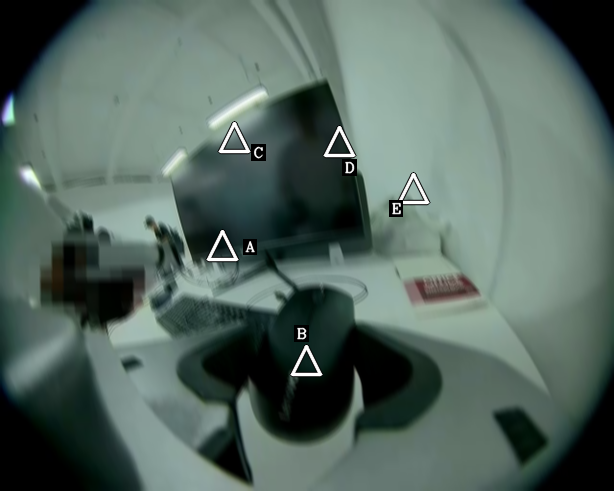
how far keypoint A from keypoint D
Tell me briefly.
Roughly 0.406 m in a straight line.

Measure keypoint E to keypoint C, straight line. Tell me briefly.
Estimated: 0.633 m.

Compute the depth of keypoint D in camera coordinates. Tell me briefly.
The depth is 0.244 m.

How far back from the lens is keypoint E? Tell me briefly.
Estimated at 0.477 m.

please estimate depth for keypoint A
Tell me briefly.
Approximately 0.397 m.

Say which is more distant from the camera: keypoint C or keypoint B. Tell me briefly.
The more distant is keypoint C.

